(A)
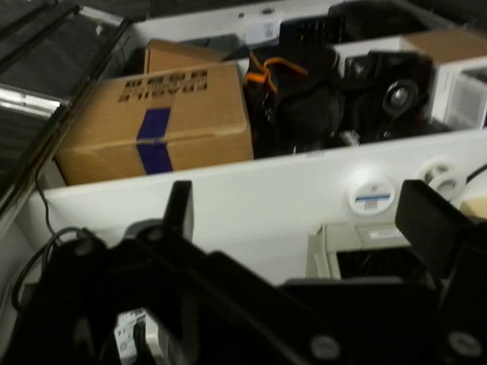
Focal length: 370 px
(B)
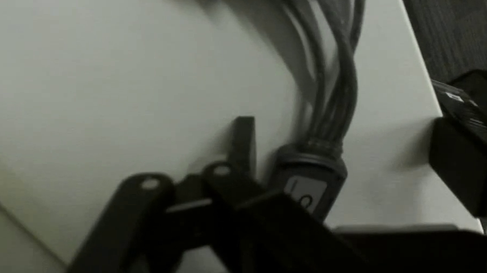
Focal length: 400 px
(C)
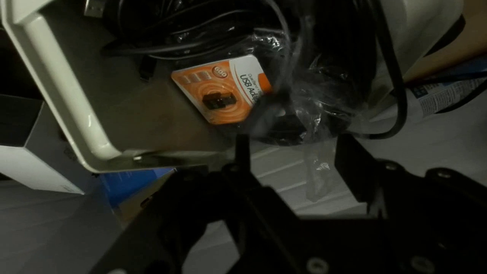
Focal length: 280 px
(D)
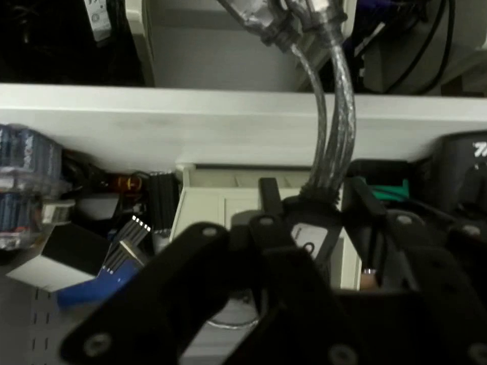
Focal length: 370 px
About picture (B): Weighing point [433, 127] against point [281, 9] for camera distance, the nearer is point [281, 9].
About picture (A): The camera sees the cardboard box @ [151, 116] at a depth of 76.2 cm.
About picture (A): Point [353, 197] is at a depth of 65.0 cm.
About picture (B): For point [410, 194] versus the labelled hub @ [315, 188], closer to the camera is the labelled hub @ [315, 188].
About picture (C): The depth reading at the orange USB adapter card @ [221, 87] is 25.8 cm.
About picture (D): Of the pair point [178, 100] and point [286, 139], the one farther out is point [286, 139].
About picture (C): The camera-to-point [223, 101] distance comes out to 27.2 cm.
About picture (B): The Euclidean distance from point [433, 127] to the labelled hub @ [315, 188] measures 6.0 cm.
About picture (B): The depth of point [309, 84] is 15.2 cm.
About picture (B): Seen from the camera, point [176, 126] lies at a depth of 15.7 cm.
